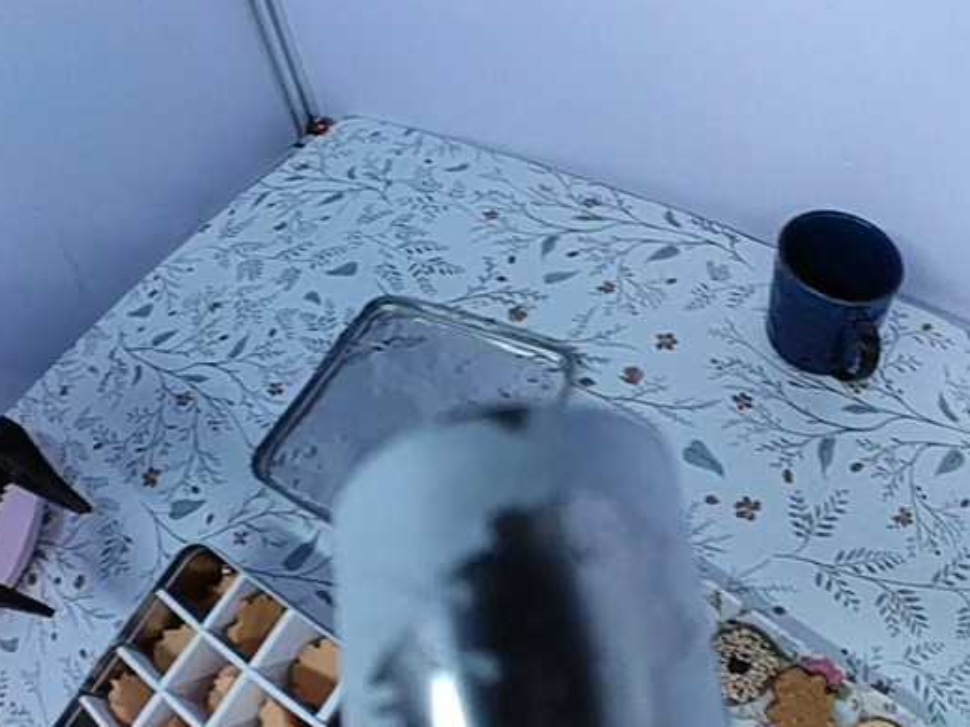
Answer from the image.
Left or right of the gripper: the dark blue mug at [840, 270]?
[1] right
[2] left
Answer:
1
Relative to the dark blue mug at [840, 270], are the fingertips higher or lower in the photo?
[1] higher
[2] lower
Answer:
2
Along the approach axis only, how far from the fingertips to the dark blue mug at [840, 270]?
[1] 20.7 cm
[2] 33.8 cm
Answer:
2
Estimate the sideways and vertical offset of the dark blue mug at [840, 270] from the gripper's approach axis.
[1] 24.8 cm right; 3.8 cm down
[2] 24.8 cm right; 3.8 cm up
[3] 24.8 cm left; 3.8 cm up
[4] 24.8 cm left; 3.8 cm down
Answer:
1
